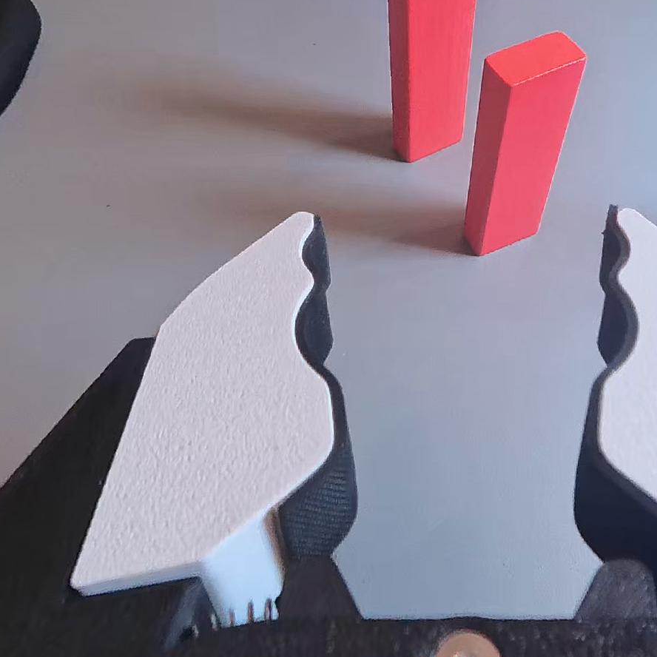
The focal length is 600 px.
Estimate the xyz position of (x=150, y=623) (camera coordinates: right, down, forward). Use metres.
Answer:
(-0.015, 0.027, 0.066)

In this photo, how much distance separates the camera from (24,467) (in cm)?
8.5

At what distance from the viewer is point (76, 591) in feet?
0.23

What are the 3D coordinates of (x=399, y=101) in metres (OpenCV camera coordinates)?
(0.031, -0.094, 0.235)

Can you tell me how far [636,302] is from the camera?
0.09m

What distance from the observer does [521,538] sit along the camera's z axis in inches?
7.41

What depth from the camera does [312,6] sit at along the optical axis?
32.0 cm

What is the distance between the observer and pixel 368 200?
25.5 centimetres

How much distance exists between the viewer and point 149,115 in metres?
0.29

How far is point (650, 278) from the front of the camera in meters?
0.09

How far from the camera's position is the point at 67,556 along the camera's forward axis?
0.241 feet
